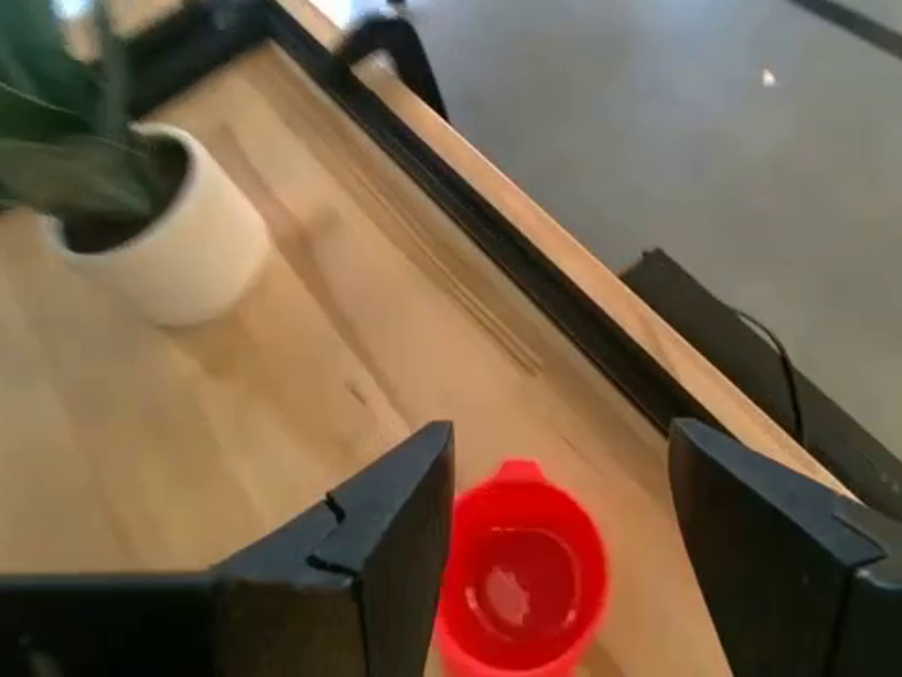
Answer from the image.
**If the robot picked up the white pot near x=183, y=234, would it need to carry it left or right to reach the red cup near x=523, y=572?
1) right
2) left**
1

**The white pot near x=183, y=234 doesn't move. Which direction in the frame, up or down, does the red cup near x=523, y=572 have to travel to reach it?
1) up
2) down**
1

